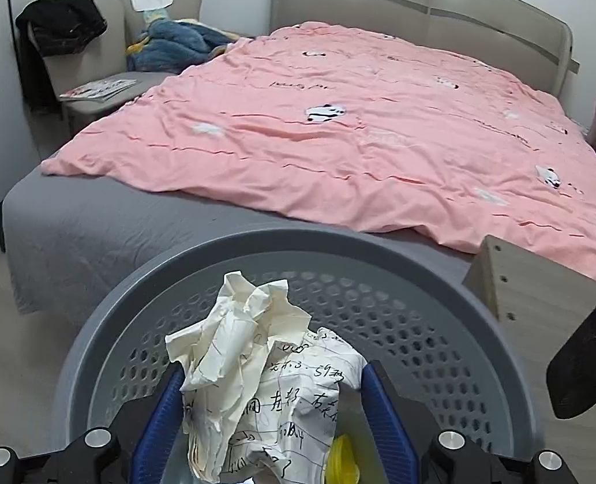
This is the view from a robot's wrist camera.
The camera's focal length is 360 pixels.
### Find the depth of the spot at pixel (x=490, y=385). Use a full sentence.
The distance from the camera to the spot at pixel (x=490, y=385) is 18.9 cm.

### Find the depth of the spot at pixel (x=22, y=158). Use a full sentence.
The distance from the camera to the spot at pixel (x=22, y=158) is 116.1 cm.

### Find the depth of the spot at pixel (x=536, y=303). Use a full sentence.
The distance from the camera to the spot at pixel (x=536, y=303) is 25.3 cm.

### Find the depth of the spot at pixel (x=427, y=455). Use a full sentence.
The distance from the camera to the spot at pixel (x=427, y=455) is 6.7 cm.

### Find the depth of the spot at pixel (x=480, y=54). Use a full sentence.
The distance from the camera to the spot at pixel (x=480, y=54) is 171.2 cm.

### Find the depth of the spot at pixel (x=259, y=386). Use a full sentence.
The distance from the camera to the spot at pixel (x=259, y=386) is 9.5 cm.

